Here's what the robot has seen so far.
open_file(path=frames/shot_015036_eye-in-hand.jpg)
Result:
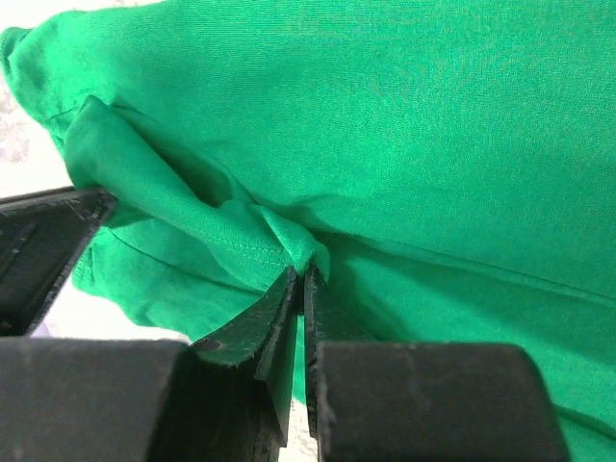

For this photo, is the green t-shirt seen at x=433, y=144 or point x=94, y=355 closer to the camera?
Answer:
Point x=94, y=355
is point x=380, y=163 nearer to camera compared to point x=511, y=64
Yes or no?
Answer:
No
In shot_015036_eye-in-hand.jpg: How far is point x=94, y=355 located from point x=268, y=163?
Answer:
Roughly 13.5 centimetres
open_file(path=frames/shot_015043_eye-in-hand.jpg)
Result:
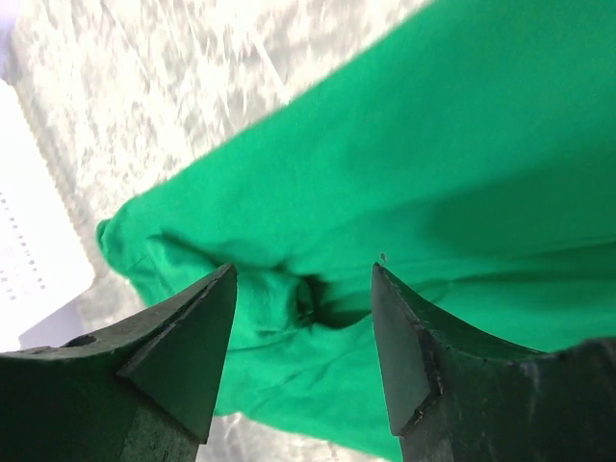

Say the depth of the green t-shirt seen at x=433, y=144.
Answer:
Roughly 15.3 centimetres
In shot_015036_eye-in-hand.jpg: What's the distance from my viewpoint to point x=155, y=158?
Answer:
Roughly 18.9 centimetres
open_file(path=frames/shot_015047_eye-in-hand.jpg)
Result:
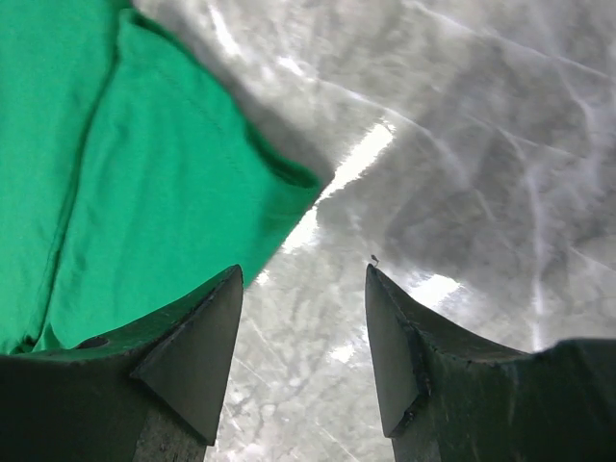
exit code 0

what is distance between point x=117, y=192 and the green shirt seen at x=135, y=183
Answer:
Roughly 1.8 centimetres
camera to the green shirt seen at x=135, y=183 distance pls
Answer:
Roughly 20.7 centimetres
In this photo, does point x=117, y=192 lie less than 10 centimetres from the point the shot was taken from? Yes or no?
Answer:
No
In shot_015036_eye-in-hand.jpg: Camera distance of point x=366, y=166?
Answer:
Roughly 13.9 centimetres
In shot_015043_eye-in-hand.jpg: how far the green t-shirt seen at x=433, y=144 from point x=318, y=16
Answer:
Roughly 8.0 centimetres
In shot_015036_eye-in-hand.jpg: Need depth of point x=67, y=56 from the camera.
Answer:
Roughly 21.7 centimetres
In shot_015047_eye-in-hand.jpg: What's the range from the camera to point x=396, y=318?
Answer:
Roughly 9.3 centimetres
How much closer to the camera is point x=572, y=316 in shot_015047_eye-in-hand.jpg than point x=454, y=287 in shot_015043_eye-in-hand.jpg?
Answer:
3.4 centimetres
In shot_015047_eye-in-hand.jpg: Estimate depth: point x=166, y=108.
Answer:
Roughly 17.6 centimetres
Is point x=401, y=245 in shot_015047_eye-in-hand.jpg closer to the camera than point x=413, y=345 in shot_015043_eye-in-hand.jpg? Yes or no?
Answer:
No
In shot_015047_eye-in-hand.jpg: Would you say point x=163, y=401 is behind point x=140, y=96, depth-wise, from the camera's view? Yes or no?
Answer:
No
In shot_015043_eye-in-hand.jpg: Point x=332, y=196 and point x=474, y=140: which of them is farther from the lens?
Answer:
Point x=332, y=196
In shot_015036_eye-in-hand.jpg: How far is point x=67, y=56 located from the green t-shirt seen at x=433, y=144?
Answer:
Roughly 21.8 centimetres
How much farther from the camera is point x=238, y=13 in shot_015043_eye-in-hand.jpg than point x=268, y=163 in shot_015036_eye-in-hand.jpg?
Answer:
3.9 centimetres
